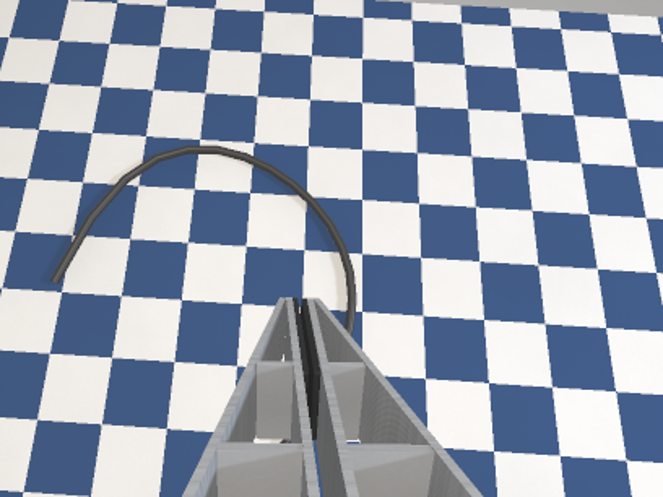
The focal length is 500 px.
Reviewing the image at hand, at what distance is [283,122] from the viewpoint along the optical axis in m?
0.22

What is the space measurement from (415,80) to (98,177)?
0.496ft

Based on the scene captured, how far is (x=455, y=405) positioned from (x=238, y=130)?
0.471 ft

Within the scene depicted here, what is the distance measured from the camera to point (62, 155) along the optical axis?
0.20 meters

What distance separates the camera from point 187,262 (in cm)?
19.8

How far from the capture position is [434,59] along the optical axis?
0.800ft

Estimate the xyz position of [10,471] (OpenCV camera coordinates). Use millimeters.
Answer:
(-115, 80, 166)

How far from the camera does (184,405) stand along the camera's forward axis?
18.2 cm

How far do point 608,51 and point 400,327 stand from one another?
17.3 cm

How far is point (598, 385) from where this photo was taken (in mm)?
208

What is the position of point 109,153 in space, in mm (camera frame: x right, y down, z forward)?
(-98, -42, 206)

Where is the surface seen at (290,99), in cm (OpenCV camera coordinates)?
(-2.0, -6.8, 22.7)

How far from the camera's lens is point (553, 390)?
205 millimetres

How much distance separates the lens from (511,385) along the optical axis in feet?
0.67

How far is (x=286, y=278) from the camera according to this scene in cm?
20.2
